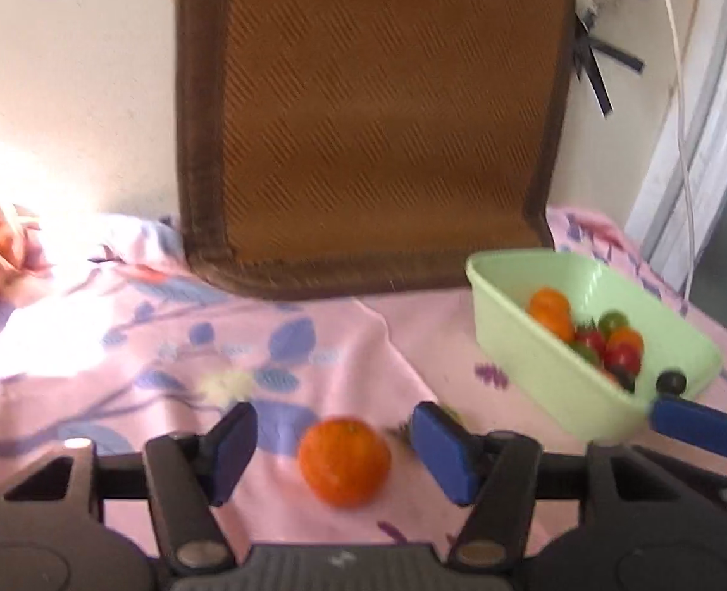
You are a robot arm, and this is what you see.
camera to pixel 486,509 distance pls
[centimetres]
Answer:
7.1 cm
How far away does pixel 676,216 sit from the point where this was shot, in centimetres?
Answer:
60.0 cm
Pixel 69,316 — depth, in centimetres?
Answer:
25.8 cm
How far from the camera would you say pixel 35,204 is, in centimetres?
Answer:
30.6 cm
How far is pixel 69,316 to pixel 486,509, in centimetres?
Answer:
28.0 cm
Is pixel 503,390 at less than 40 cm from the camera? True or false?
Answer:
True
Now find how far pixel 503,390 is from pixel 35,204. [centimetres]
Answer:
37.5 cm
